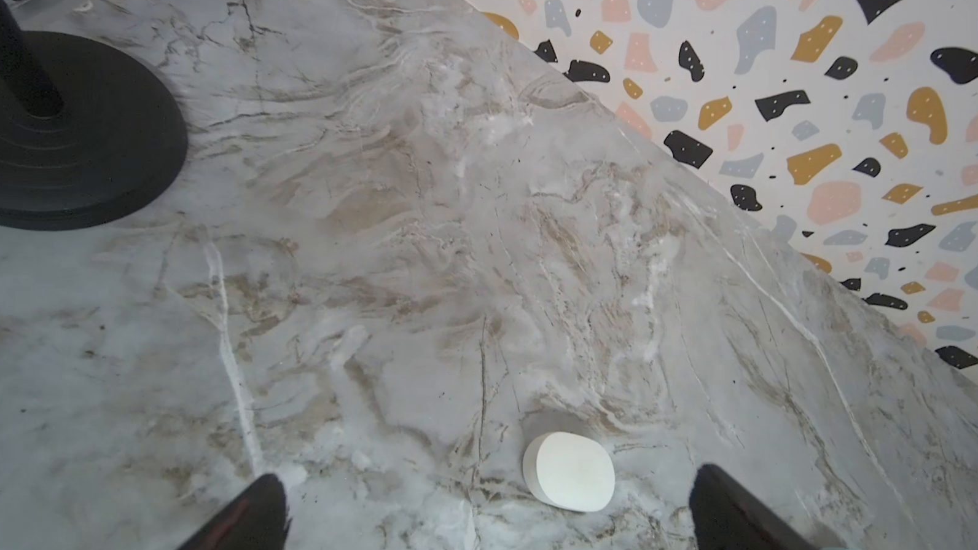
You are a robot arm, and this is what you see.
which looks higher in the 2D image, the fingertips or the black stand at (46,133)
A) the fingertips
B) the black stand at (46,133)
B) the black stand at (46,133)
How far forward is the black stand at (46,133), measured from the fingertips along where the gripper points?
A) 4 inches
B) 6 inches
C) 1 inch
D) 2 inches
B) 6 inches
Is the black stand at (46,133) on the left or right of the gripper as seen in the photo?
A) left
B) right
A) left
